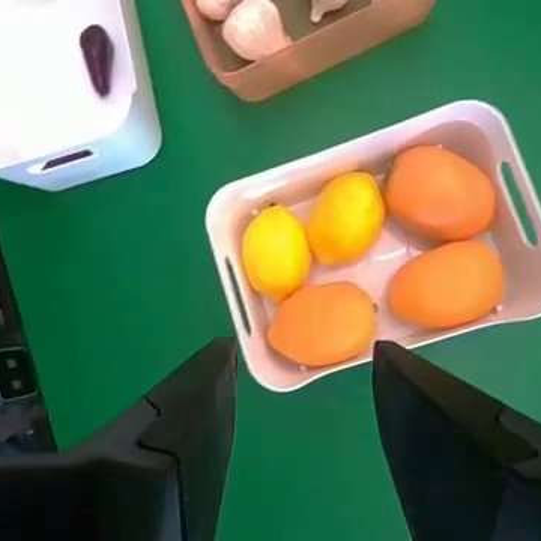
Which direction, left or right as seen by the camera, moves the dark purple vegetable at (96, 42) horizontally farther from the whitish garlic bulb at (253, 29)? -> left
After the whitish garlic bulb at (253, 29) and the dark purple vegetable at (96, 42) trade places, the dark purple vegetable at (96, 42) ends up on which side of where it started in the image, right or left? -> right
